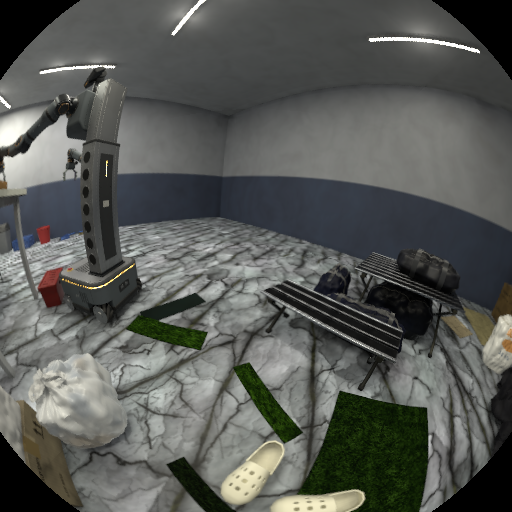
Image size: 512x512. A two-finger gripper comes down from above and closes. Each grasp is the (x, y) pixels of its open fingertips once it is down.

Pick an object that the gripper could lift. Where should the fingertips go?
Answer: [[240, 464], [270, 478]]

